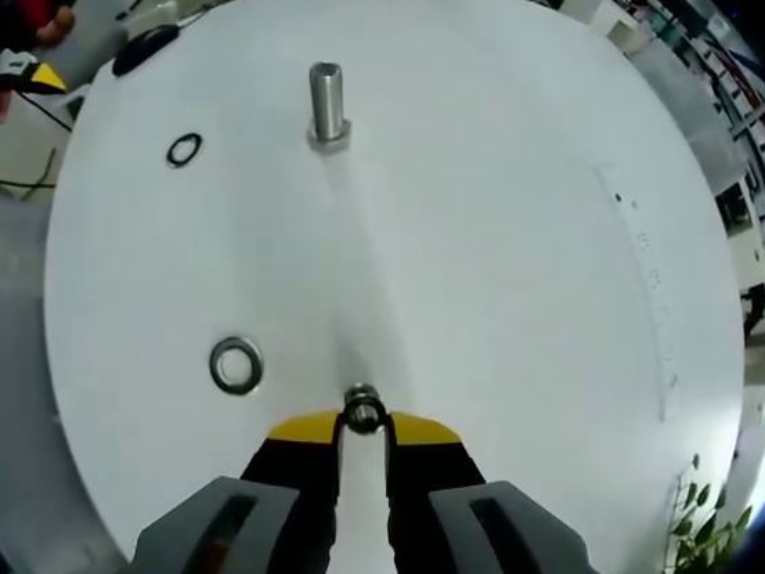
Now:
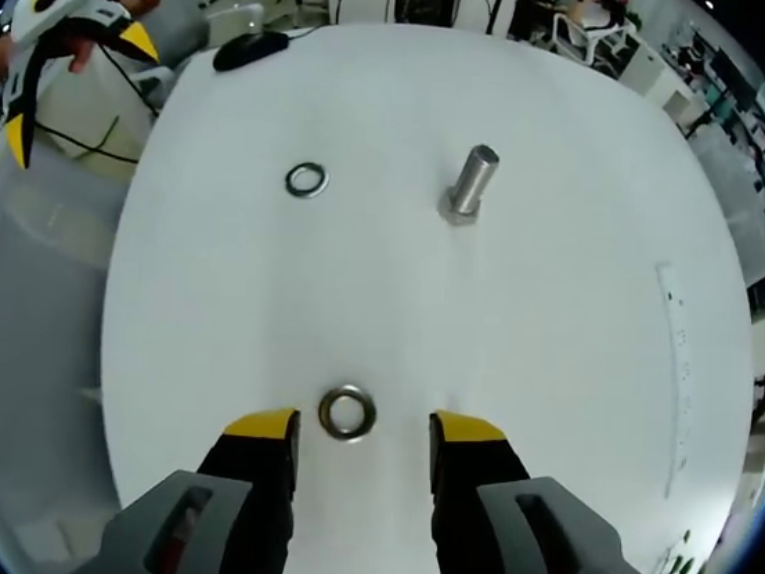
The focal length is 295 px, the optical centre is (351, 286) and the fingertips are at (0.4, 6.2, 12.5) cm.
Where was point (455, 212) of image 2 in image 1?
[323, 140]
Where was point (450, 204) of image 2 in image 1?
[315, 133]
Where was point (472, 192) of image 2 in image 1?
[330, 114]
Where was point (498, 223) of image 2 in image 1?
[382, 146]
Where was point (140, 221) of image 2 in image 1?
[64, 237]
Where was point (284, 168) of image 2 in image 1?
[168, 145]
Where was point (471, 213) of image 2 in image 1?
[340, 137]
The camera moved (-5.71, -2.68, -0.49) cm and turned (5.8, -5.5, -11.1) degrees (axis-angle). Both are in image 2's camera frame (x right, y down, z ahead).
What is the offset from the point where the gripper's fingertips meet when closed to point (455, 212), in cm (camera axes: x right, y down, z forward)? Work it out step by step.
In image 1: (323, 140)
Lens distortion: too large to triangulate
Depth by eye: about 19.5 cm
Right of the camera: about 7.4 cm
Down from the camera: about -5.3 cm
From the fingertips = (right, down, depth) - fingertips = (7.4, -5.3, 19.5) - (0.4, 6.2, 12.5) = (7.0, -11.5, 7.0) cm
Between the fingers? no
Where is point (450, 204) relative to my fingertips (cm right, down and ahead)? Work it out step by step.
In image 1: (315, 133)
Lens distortion: too large to triangulate
Depth by eye: about 19.6 cm
Right of the camera: about 7.0 cm
Down from the camera: about -5.9 cm
From the fingertips = (right, down, depth) - fingertips = (7.0, -5.9, 19.6) - (0.4, 6.2, 12.5) = (6.6, -12.1, 7.1) cm
Between the fingers? no
